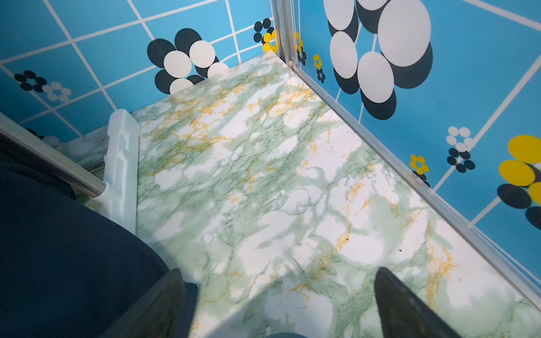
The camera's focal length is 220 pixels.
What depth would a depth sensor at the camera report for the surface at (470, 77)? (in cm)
About 22.2 centimetres
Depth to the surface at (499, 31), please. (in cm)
About 18.4 centimetres
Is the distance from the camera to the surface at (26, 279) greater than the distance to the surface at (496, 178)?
No
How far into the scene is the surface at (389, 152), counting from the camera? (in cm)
About 36.5 centimetres
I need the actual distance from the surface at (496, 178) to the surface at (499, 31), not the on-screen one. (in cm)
About 14.9 centimetres
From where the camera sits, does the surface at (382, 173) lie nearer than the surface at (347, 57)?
Yes
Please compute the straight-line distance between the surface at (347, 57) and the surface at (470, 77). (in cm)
About 18.8 centimetres
